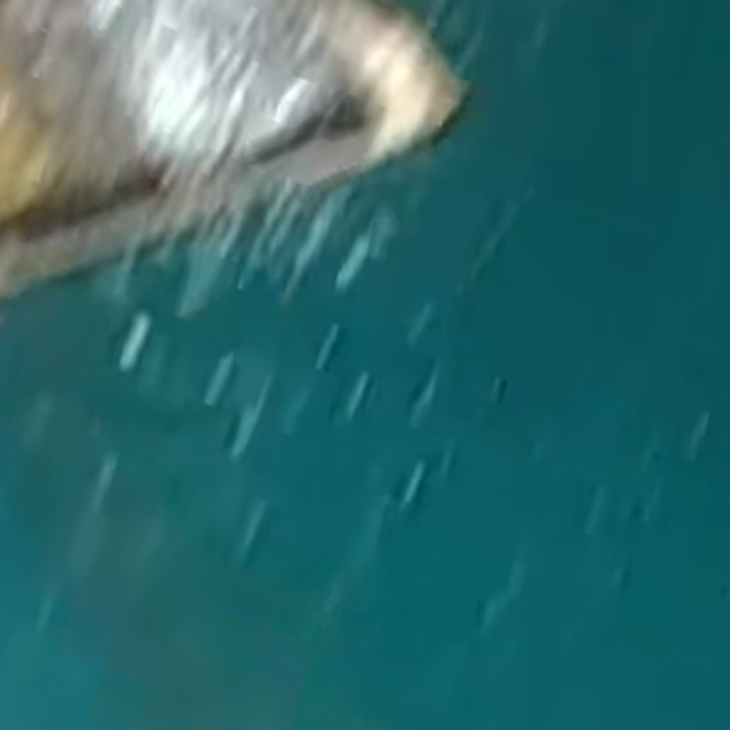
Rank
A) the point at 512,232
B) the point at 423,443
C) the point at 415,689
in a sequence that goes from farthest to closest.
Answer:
the point at 512,232
the point at 423,443
the point at 415,689

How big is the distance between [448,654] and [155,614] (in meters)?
0.052

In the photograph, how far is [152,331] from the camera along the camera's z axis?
36.9 centimetres

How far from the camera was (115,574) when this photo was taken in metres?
0.328

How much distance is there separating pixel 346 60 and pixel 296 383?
0.285 feet

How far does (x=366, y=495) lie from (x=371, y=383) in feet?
0.087

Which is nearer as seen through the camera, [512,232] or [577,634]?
[577,634]

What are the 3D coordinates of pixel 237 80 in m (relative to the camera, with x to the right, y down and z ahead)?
(-0.027, -0.059, 0.392)

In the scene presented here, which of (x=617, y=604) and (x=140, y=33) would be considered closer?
(x=617, y=604)

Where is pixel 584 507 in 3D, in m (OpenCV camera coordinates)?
(0.042, 0.027, 0.357)

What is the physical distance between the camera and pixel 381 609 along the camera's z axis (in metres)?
0.331

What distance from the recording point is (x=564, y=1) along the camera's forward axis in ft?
1.393

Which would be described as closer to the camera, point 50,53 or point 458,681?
point 458,681

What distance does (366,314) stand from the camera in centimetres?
37.6

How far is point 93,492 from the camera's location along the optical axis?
33.9 centimetres

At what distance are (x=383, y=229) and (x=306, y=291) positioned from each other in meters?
0.022

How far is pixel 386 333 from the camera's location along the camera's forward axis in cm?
37.4

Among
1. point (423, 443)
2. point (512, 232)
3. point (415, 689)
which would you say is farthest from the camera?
point (512, 232)

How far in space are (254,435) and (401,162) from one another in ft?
0.264

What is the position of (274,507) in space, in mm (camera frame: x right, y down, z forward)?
(-17, 26, 341)

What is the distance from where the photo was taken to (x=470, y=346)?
0.376 m

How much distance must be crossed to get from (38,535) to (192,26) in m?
0.123

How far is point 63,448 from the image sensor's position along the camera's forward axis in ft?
1.134
